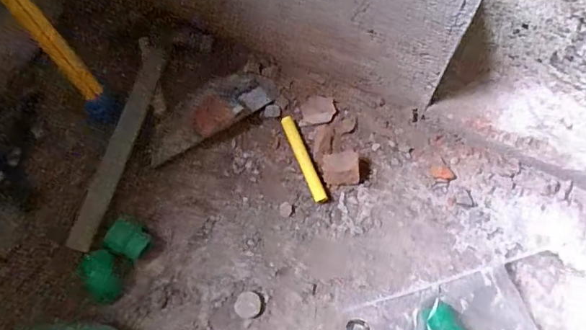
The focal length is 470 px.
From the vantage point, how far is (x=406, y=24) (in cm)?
48.1

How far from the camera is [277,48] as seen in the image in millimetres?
641

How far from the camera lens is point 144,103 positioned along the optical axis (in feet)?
2.011

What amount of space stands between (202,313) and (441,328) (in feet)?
0.904

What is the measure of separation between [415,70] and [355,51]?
75 millimetres

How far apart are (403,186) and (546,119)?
0.638ft

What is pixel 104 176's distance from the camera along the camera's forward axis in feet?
1.922

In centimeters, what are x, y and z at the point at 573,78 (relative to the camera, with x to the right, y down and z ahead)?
(35.9, -11.0, 59.4)

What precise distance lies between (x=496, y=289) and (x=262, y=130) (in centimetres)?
34.8

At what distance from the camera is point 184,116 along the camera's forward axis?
623 mm

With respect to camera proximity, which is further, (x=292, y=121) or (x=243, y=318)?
(x=292, y=121)

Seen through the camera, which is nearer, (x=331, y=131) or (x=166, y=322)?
(x=166, y=322)

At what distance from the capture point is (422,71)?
0.536 meters

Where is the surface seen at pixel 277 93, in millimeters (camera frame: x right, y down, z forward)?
(-22, -99, 648)

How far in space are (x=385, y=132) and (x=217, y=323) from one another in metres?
0.319

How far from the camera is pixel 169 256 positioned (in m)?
0.583

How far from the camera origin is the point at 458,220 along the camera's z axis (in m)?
0.591

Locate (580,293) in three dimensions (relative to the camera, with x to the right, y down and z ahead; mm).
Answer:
(346, 155, 560)

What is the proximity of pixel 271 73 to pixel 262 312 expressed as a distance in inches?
12.37

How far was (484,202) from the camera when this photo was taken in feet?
1.959

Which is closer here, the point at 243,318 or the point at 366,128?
the point at 243,318
